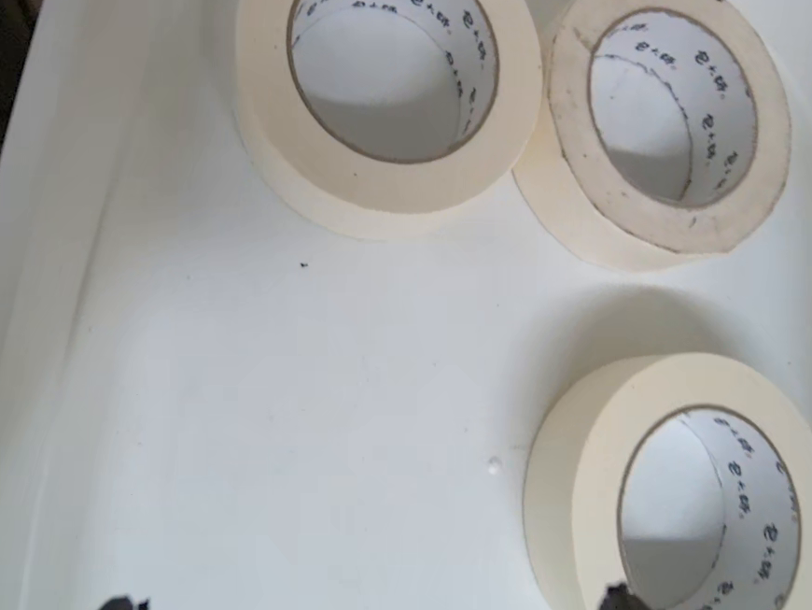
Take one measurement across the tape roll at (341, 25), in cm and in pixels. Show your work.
Actual size ≈ 11.4 cm
Edges: (237, 69), (541, 69)
Apparent size = 541 - 237 = 304 px
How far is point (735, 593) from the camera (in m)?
0.247
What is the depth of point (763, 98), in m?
0.268
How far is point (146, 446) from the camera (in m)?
0.218
